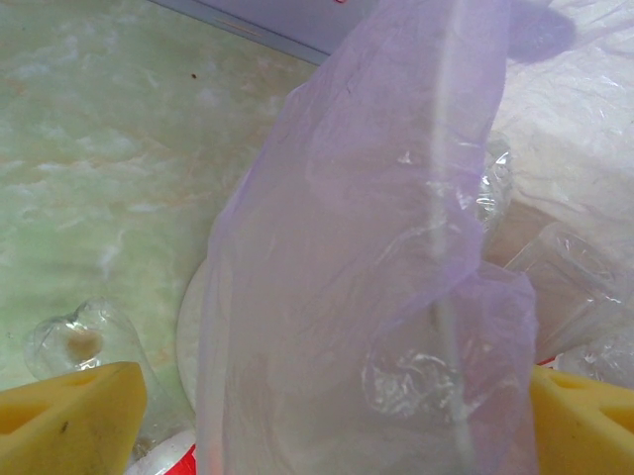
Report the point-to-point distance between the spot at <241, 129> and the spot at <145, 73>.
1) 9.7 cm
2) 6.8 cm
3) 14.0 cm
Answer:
1) 9.7 cm
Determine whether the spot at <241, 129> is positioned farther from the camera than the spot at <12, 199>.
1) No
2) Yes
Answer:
2) Yes
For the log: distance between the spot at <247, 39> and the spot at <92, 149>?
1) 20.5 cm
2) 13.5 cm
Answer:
1) 20.5 cm
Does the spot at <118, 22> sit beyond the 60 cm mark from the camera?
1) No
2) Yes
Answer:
1) No
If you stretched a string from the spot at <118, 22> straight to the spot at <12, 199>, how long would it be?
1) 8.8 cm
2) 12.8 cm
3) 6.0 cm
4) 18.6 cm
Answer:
4) 18.6 cm
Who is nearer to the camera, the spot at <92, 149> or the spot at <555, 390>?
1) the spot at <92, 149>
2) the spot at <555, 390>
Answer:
2) the spot at <555, 390>
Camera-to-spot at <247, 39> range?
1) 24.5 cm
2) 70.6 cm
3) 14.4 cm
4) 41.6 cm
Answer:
4) 41.6 cm
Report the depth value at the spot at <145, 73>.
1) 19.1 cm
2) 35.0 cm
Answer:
2) 35.0 cm
